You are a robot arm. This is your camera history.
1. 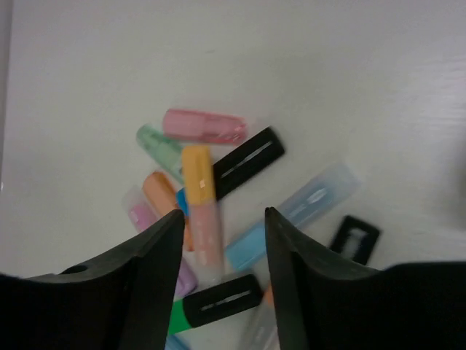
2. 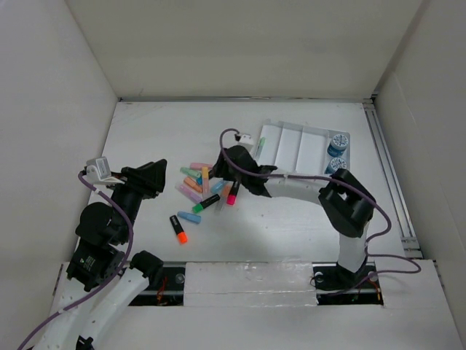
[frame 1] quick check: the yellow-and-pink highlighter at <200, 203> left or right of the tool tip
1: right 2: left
2
